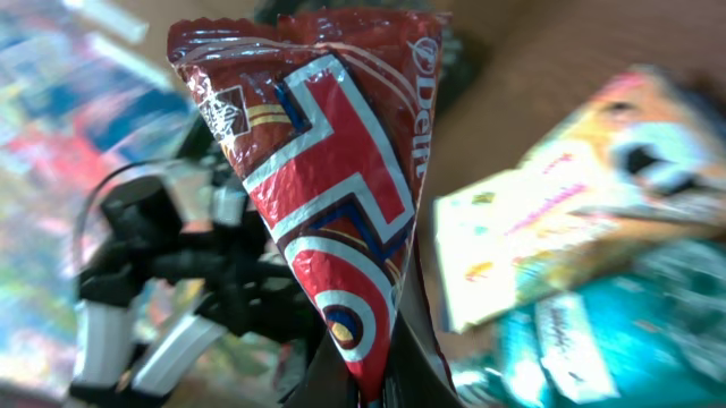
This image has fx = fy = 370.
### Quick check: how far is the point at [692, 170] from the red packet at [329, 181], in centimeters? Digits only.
22.8

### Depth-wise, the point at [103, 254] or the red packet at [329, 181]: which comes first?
red packet at [329, 181]

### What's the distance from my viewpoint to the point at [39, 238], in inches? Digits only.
43.7

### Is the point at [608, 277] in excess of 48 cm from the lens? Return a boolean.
False

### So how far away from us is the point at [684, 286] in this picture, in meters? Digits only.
0.179

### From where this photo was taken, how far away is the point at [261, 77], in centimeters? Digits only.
7.4

